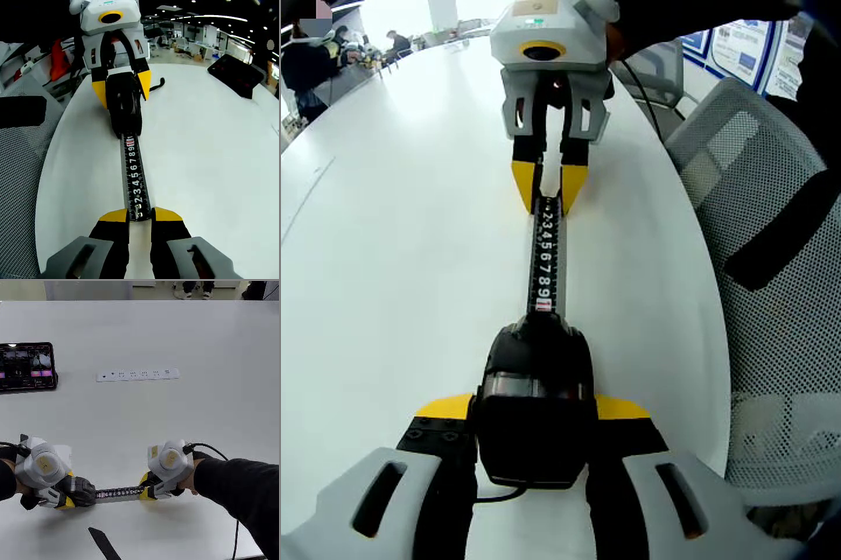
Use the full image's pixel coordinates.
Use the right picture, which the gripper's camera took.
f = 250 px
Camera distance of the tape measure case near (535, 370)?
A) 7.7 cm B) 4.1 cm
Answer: A)
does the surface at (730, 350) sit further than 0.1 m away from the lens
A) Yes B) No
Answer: A)
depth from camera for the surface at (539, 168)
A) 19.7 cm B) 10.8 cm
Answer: A)
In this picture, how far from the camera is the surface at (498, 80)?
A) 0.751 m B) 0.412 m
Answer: B)
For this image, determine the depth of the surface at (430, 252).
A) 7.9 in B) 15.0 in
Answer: A)
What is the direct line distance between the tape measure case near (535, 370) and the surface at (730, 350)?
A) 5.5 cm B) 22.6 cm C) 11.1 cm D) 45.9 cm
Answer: B)
